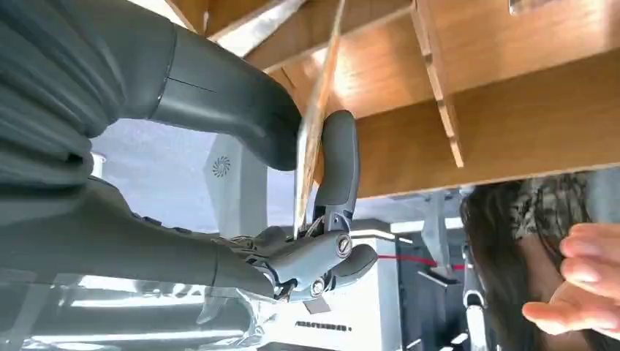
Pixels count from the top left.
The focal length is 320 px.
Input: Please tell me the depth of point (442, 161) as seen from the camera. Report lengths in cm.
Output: 21 cm
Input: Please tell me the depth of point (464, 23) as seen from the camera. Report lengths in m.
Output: 0.17 m
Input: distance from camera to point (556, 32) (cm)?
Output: 17 cm
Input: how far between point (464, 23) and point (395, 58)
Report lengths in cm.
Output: 4 cm
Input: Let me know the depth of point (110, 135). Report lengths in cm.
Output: 232 cm
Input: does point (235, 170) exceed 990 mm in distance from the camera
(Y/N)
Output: Y
